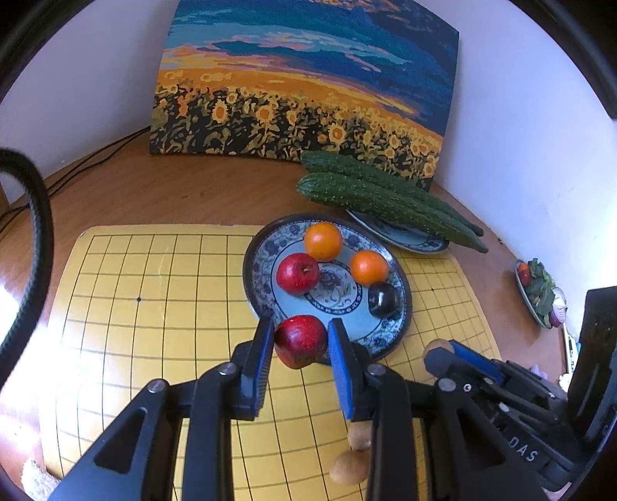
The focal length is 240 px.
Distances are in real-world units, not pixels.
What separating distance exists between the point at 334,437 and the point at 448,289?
0.215 meters

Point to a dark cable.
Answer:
(42, 239)

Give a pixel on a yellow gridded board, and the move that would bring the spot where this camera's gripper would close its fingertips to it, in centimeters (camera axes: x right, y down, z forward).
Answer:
(154, 292), offset (-11.1, -1.2, 2.6)

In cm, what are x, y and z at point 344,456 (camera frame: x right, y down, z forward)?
(2.8, 11.6, 10.4)

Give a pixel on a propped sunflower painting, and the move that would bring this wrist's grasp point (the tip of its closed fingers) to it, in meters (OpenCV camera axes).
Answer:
(304, 89), offset (0.009, -0.282, 0.139)

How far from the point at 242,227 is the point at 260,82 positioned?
0.217 m

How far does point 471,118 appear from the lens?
1.092 feet

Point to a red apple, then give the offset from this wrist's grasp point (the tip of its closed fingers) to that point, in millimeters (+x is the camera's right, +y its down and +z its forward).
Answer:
(297, 273), offset (0, -28, 35)

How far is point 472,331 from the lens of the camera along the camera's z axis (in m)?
0.212

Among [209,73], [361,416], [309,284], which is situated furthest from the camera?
[209,73]

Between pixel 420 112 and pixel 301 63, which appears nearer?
pixel 301 63

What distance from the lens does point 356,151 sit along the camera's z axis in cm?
33.7

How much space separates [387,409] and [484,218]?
0.580 m

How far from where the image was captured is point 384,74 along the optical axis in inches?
10.54

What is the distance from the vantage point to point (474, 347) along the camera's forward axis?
0.198 m

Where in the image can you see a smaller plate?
(408,239)

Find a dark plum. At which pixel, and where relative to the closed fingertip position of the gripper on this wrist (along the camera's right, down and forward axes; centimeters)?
(383, 300), offset (6.7, -0.6, 4.5)

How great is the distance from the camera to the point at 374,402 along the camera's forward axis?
0.066 m

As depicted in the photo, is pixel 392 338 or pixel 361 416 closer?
pixel 361 416

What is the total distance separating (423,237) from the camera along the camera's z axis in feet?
0.919

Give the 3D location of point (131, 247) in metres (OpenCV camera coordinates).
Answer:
(-0.150, -0.014, 0.173)

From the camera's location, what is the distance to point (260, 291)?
0.568 feet

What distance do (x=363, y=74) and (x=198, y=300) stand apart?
0.375 m
